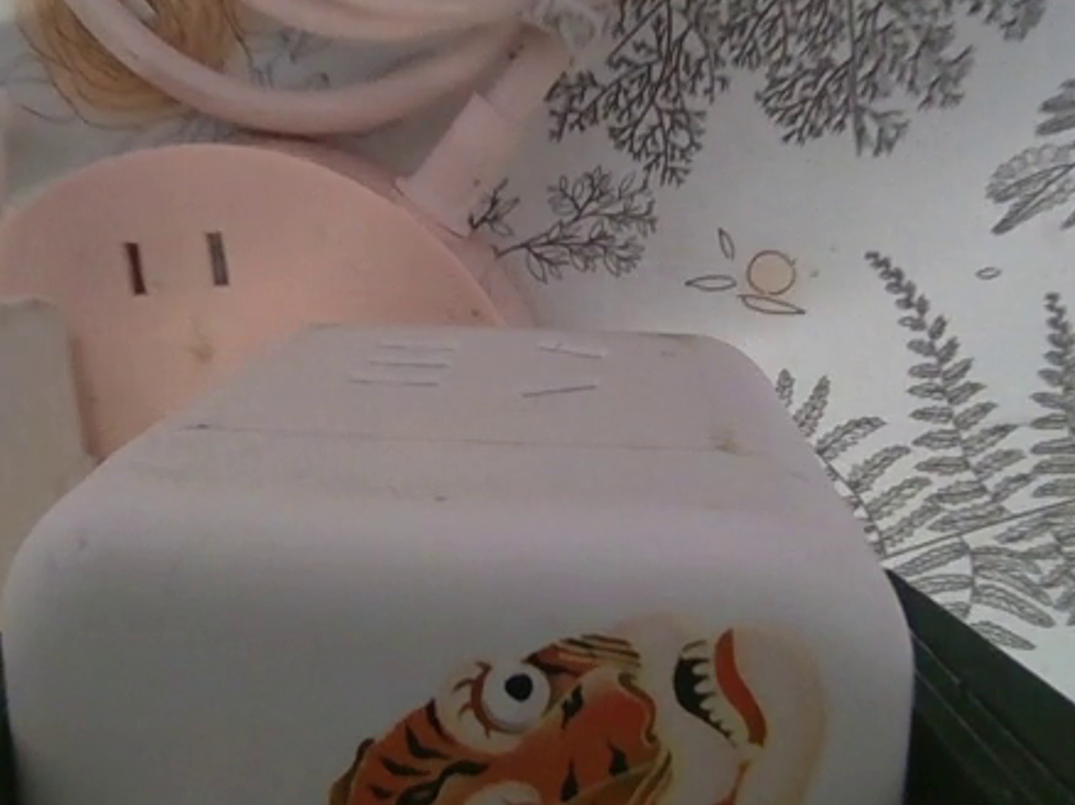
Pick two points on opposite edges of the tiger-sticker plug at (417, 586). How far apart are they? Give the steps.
Real size: about 5.8 cm
Edges: (8, 586), (889, 586)
Apparent size = 889 - 8 = 881 px
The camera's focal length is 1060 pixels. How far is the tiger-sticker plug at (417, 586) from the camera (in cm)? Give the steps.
Depth = focal length * real size / apparent size = 1060 * 5.8 / 881 = 7.0 cm
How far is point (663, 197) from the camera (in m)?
0.17
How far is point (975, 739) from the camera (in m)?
0.07
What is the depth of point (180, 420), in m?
0.09
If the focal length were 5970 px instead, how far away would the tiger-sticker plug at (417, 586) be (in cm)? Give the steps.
Depth = focal length * real size / apparent size = 5970 * 5.8 / 881 = 39.3 cm
